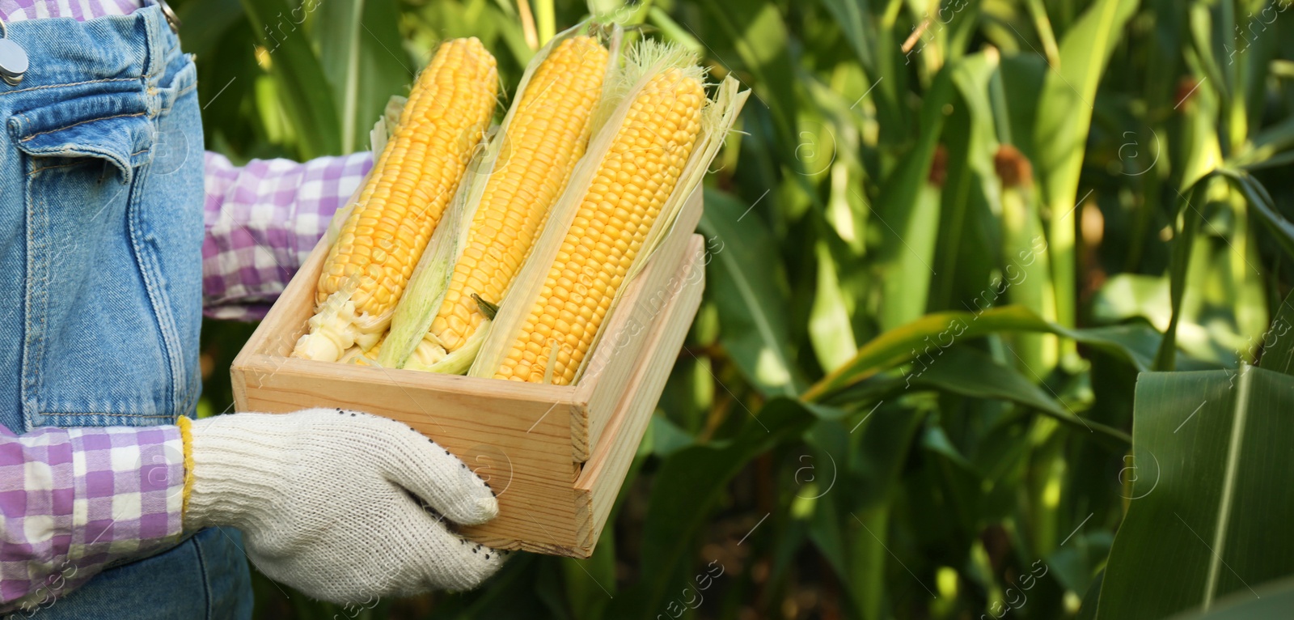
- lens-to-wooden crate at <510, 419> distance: 61.6 cm
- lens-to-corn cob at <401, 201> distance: 72.0 cm
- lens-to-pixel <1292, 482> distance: 68.1 cm
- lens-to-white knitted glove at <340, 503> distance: 63.4 cm
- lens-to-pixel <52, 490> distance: 58.9 cm
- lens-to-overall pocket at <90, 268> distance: 66.0 cm
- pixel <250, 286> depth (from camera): 81.2 cm
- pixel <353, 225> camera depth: 71.6 cm
